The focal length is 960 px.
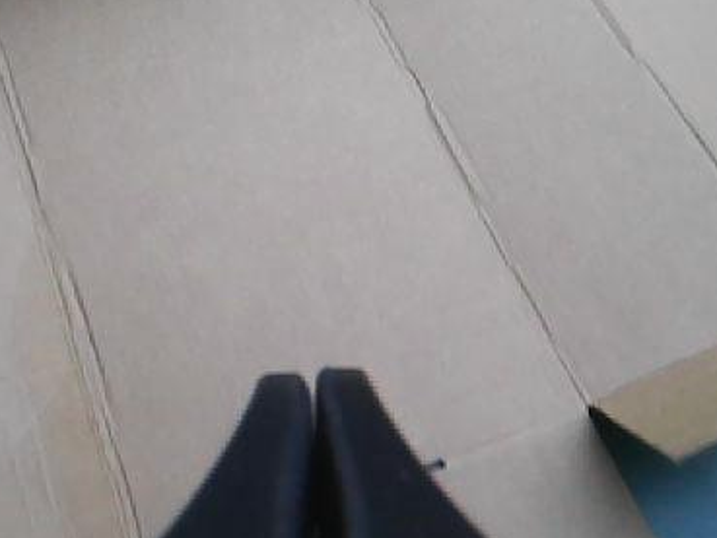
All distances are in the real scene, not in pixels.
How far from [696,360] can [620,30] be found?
0.537ft

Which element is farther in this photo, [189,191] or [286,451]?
[189,191]

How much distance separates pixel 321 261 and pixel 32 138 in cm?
14.2

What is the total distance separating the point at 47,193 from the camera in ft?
1.35

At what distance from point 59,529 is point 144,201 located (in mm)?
138

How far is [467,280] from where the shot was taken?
1.336ft

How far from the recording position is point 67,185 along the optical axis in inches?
16.24

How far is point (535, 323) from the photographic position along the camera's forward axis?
40.2cm

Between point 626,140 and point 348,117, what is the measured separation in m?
0.12

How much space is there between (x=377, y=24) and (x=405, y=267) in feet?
0.42

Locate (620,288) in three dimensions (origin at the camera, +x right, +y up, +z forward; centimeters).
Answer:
(10.9, -0.8, 41.0)

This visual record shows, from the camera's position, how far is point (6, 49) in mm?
438

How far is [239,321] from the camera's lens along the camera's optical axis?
394mm

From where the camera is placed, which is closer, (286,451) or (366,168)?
(286,451)

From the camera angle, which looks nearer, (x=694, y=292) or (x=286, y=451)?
(x=286, y=451)

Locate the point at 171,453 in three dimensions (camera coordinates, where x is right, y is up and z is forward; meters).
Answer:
(-0.071, -0.070, 0.371)

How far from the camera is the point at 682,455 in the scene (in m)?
0.32

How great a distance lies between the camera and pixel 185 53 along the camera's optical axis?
44.4 cm

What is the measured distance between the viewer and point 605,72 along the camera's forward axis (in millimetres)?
453

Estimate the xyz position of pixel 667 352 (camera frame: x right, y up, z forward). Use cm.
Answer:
(12.4, -3.3, 40.0)

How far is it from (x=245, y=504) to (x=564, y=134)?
37.6cm
